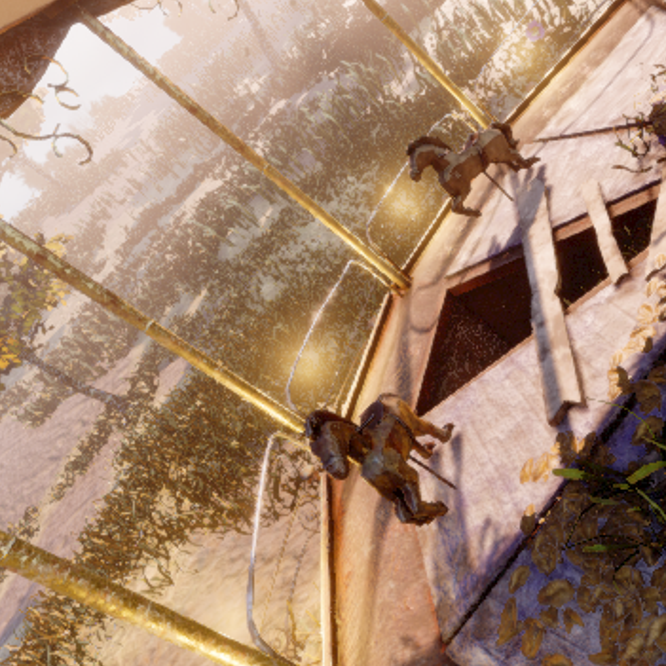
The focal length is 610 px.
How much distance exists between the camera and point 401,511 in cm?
291

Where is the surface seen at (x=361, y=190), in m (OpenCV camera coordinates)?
(0.76, -3.37, 14.29)

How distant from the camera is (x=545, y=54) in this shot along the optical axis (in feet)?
32.9

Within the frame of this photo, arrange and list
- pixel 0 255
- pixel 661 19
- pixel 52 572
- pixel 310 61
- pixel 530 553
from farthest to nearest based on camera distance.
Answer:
pixel 310 61, pixel 0 255, pixel 661 19, pixel 530 553, pixel 52 572

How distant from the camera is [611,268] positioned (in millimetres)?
3303

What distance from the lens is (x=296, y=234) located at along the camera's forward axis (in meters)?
14.5

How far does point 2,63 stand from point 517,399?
161 inches

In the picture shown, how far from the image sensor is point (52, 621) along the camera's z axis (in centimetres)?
800

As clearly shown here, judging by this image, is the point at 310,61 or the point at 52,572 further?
the point at 310,61

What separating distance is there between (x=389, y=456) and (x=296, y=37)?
116 ft

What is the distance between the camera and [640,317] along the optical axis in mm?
2917

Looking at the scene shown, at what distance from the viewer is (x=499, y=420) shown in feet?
11.2

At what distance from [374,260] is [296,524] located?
3.11m

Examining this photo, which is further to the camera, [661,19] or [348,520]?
[661,19]

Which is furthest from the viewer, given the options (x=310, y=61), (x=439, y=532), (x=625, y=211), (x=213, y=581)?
(x=310, y=61)

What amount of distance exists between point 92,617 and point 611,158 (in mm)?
7888

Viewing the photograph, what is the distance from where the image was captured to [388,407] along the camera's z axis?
3282 millimetres

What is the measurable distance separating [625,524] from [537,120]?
15.2ft

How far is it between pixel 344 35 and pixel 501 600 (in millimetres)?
28424

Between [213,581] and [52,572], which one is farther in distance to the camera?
[213,581]

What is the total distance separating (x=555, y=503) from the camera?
273 centimetres

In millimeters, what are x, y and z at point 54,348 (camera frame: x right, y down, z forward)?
(-12050, 613, 29191)

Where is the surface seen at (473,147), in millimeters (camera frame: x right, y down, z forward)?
(1189, -1554, 4897)
